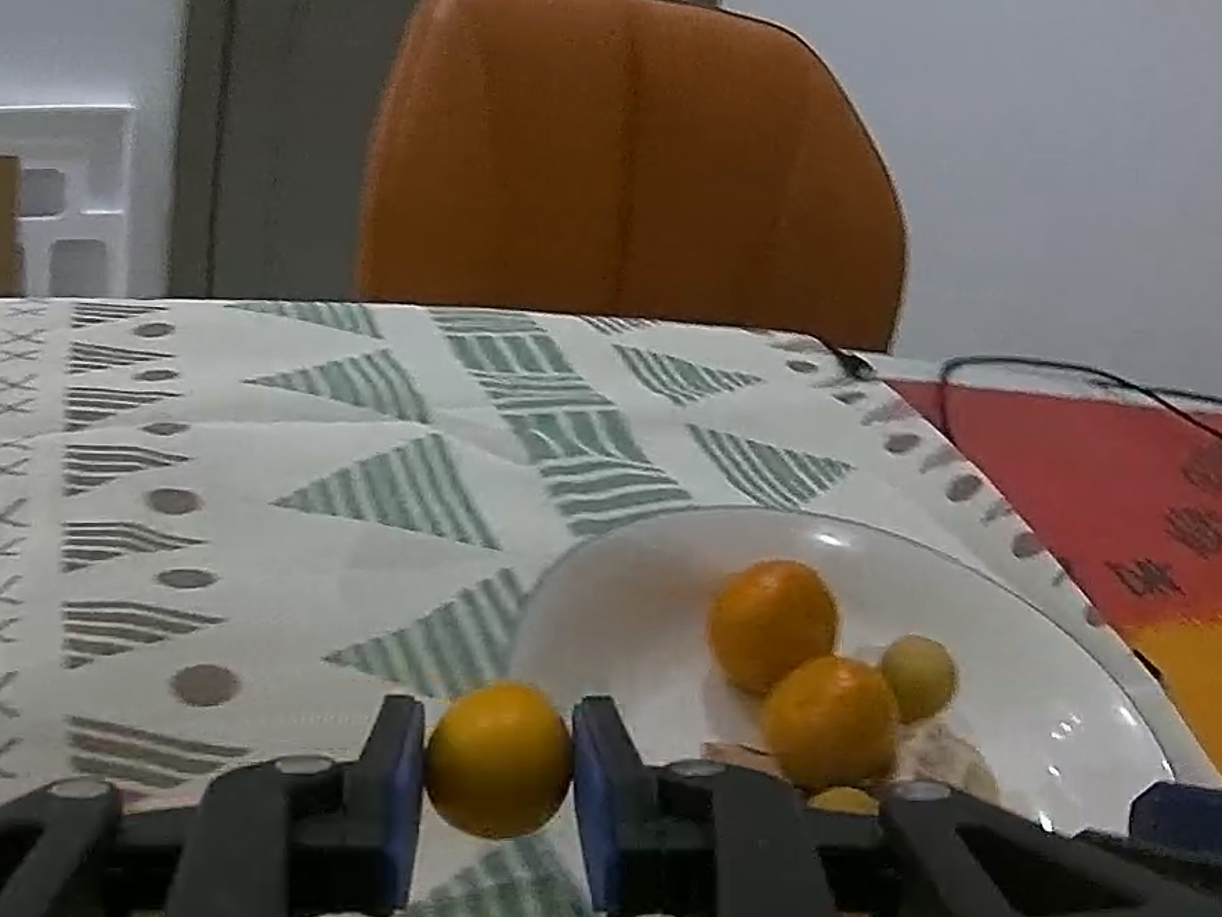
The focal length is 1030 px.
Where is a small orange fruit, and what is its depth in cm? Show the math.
Position in the image: (772, 617)
Endpoints: (714, 658), (825, 585)
Size in pixels = sqrt((825 - 714)^2 + (658 - 585)^2) = 133 px
Physical size ≈ 4.0 cm
Depth = focal length * physical size / size in pixels = 1030 * 4.0 / 133 = 31.0 cm
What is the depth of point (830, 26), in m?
1.354
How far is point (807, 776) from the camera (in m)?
0.263
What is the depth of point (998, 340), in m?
1.089
